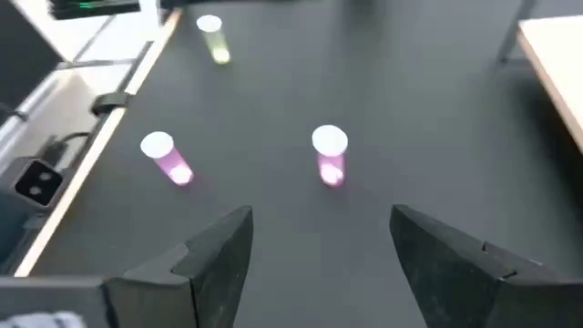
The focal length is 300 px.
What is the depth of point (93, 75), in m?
2.036
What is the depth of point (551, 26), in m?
0.315
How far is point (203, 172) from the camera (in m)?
0.329
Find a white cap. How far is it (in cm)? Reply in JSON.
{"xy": [329, 137], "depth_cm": 25.3}
